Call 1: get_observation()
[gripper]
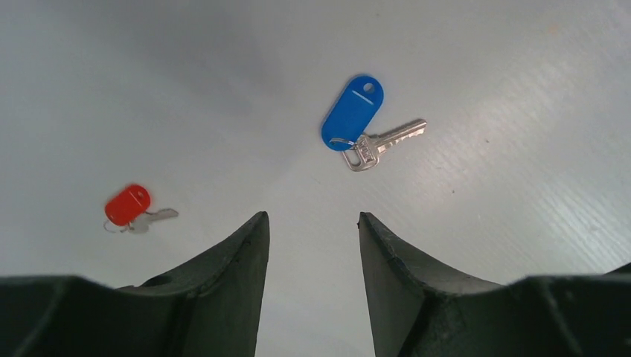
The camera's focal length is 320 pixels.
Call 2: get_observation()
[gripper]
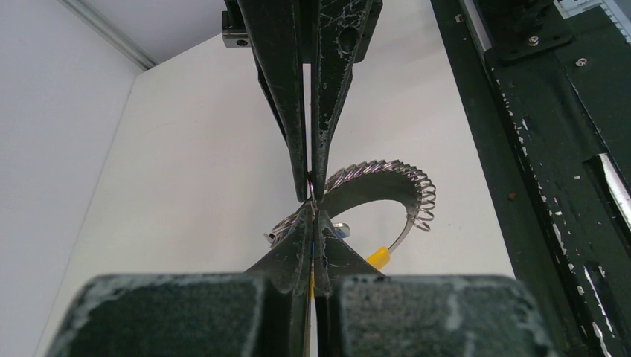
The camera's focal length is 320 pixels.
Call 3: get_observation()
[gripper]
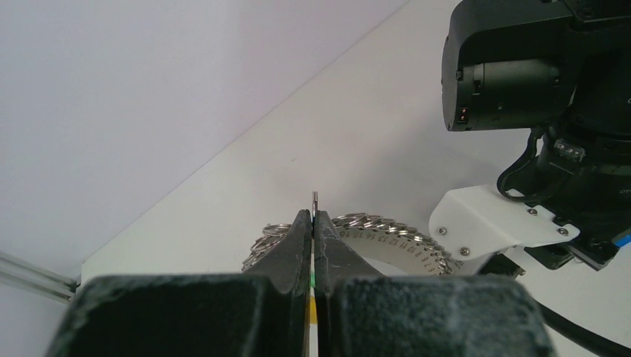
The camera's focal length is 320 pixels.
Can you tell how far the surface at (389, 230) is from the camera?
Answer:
162 mm
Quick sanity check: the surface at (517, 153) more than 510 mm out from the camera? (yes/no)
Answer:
no
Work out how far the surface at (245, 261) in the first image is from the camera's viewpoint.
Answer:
98 mm
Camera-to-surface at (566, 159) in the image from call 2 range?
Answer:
295 mm
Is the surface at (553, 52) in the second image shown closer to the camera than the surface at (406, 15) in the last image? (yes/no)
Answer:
yes
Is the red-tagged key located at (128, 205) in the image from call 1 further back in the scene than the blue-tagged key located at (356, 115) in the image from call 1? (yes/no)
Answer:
yes
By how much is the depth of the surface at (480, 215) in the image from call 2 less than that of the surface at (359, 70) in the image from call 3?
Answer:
322 mm
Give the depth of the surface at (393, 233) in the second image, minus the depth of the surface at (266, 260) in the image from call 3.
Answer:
252 mm
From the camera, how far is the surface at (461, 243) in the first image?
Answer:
223 mm
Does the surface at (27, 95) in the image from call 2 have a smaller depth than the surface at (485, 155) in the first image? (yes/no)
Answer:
no
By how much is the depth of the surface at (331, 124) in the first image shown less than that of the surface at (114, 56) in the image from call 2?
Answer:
578 mm
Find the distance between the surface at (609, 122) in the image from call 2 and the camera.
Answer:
291 mm
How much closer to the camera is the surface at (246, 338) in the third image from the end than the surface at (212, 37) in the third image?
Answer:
451 mm
